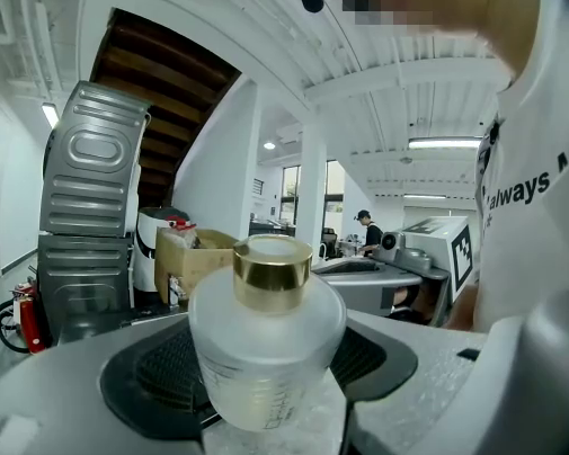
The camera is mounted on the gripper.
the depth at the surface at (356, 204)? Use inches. 212.5
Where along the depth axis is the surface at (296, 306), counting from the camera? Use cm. 6.0
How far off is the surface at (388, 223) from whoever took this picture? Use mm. 5256
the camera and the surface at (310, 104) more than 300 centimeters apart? Nope
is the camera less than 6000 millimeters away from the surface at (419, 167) Yep
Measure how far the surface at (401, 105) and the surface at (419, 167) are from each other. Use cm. 207.1
